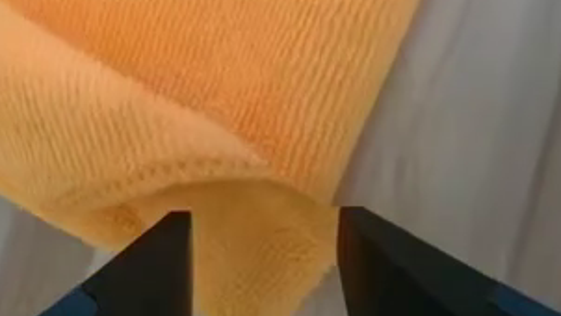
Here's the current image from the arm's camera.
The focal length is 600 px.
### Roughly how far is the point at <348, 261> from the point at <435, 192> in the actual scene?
48 mm

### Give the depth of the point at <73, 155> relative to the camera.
128 mm

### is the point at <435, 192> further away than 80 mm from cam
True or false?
true

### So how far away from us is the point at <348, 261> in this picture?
102 mm

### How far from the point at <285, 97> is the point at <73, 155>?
49 mm

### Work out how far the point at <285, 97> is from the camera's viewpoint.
139 mm

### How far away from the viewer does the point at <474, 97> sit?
141 mm

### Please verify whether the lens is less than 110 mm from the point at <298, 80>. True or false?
false

